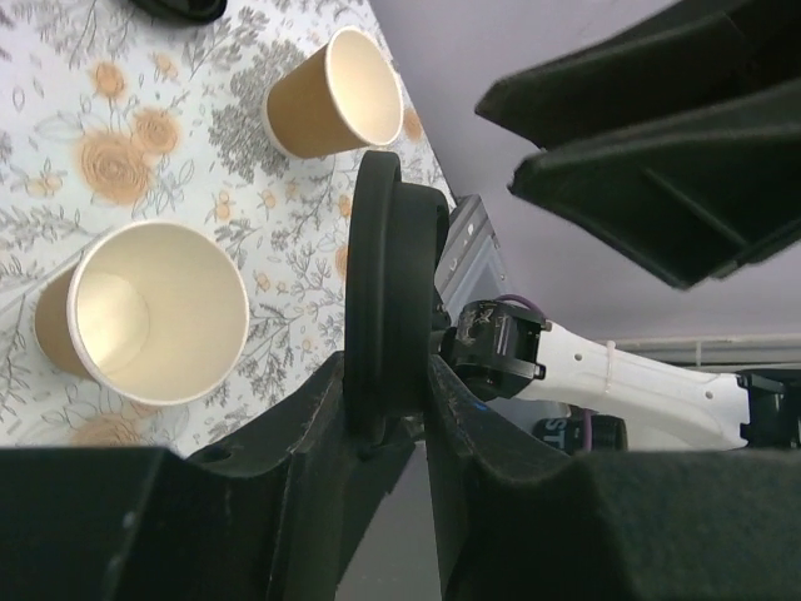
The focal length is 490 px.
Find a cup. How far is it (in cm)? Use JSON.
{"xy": [341, 103], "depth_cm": 34.5}
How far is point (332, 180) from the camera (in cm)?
46.5
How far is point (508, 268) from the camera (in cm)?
76.1
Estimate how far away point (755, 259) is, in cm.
16.5
